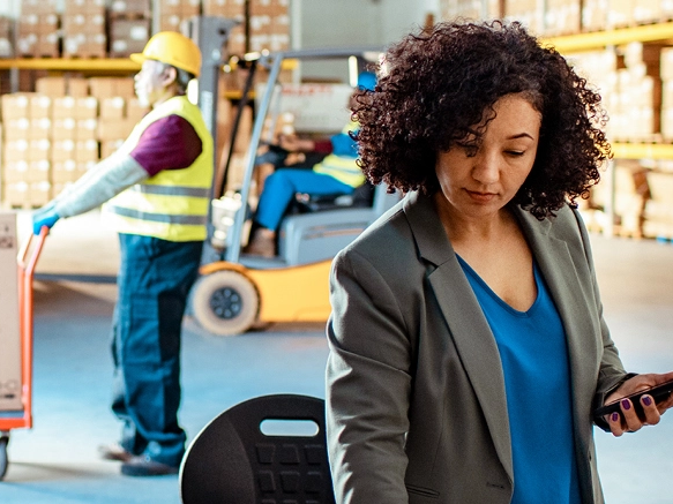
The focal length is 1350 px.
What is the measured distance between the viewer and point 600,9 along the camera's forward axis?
1493 centimetres

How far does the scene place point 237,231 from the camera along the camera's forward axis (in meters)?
8.35

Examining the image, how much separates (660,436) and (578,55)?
1146 cm

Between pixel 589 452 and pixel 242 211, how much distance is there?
6.43 metres

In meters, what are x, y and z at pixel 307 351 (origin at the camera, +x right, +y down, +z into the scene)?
(-0.17, 0.57, 7.74)

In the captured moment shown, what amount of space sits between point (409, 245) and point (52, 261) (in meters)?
10.5

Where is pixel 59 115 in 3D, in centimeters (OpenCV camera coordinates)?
(-355, -175, 1706)

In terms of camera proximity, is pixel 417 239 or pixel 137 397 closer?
pixel 417 239

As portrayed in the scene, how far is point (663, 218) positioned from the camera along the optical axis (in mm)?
14497

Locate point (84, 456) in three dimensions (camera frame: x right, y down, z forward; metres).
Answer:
(-0.96, 0.78, 5.09)

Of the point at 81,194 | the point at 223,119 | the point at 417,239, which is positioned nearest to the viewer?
the point at 417,239

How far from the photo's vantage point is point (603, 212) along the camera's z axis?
15.8 m

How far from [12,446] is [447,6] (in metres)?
14.3

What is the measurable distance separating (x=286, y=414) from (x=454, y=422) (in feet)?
1.14

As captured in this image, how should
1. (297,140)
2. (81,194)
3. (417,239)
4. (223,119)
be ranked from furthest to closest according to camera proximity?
(223,119) > (297,140) > (81,194) > (417,239)

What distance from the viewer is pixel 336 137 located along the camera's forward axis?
356 inches

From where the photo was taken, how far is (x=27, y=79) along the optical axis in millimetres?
18111

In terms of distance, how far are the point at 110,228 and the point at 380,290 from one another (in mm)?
14021

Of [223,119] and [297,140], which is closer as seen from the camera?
[297,140]

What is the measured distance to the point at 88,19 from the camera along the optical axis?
17345 millimetres

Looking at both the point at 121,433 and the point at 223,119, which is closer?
the point at 121,433

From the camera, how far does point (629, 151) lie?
14.6 metres

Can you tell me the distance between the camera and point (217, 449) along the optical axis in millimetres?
2090
